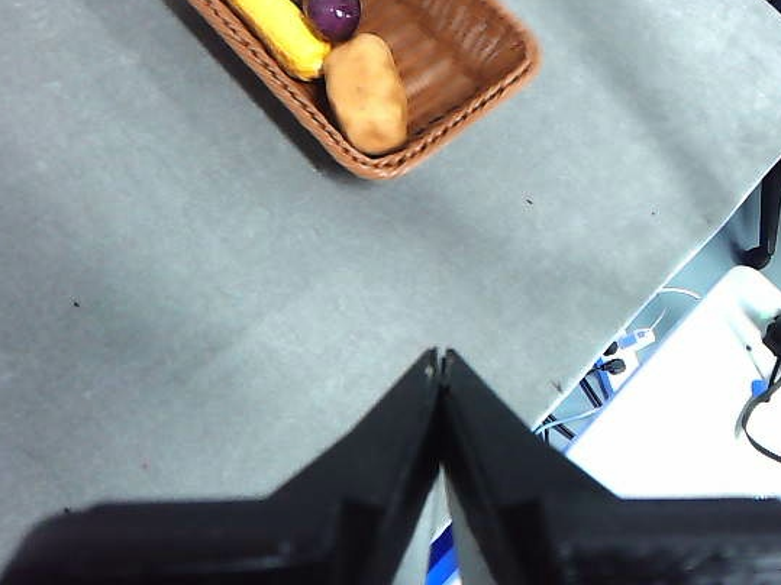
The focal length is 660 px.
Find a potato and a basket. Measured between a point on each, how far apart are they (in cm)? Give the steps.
Potato: at (365, 91), depth ≈ 48.8 cm
Basket: at (465, 55), depth ≈ 59.7 cm
Offset across the image ≈ 9.7 cm
Depth offset = 59.7 - 48.8 = 10.9 cm
Straight-line distance = √(offset across the image² + depth offset²) = √(9.7² + 10.9²) = 14.6 cm
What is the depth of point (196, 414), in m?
0.402
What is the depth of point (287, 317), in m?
0.450
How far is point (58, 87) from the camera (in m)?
0.483
